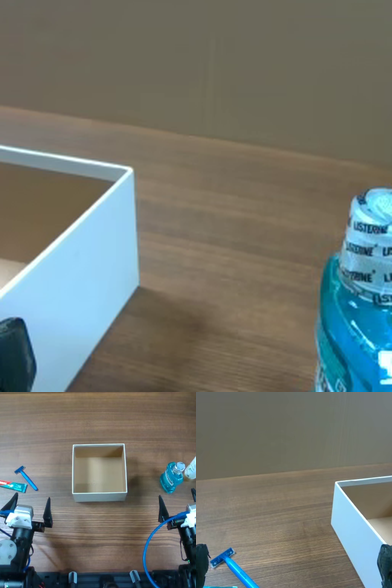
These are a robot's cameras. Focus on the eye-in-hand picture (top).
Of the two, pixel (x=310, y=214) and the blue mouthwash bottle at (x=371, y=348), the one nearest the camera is the blue mouthwash bottle at (x=371, y=348).
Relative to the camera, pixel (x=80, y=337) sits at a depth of 32.2 centimeters.
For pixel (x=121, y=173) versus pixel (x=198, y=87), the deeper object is pixel (x=198, y=87).
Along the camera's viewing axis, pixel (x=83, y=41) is 65.7 centimeters out.
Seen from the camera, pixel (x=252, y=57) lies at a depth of 58.6 centimeters.
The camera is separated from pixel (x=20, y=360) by 9.9 centimeters.
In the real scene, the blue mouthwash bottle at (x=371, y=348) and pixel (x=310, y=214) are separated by 33.0 centimeters, point to point.
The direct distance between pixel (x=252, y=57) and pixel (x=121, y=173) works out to 30.4 centimeters.
